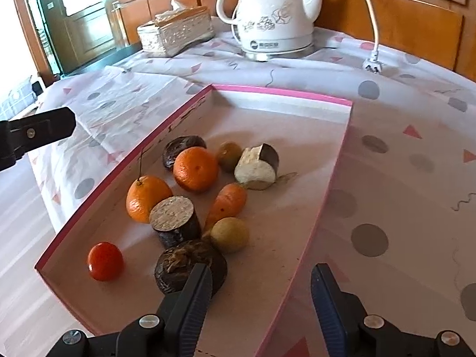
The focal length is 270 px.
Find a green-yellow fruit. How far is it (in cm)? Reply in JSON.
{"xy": [229, 234], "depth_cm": 18.0}
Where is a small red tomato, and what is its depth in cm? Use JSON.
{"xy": [105, 260], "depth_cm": 17.0}
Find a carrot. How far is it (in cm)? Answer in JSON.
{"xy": [227, 202], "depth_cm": 20.1}
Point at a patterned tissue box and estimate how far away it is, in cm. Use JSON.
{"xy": [175, 32], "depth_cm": 54.2}
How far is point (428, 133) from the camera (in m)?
0.278
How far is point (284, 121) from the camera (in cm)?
29.8
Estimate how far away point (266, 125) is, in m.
0.296
